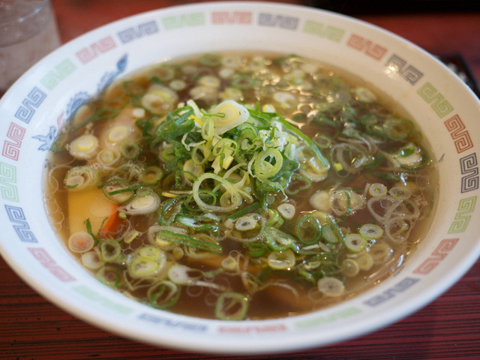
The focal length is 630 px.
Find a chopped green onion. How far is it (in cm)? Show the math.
Pixel: (189, 241)
Opposite edges: (157, 233), (221, 250)
Span in pixels = sqrt((221 - 157)^2 + (250 - 233)^2) = 66 px
Physical span: about 2.8 cm
Distance from the camera = focal length * physical span / span in pixels = 630 * 2.8 / 66 = 26.7 cm
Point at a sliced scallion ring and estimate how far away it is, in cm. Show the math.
Pixel: (231, 307)
Opposite edges: (215, 309), (247, 304)
Span in pixels = sqrt((247 - 215)^2 + (309 - 304)^2) = 32 px
Physical span: about 1.3 cm
Distance from the camera = focal length * physical span / span in pixels = 630 * 1.3 / 32 = 25.6 cm
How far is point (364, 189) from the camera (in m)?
0.291
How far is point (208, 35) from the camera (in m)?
0.363
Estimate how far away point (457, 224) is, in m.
0.251
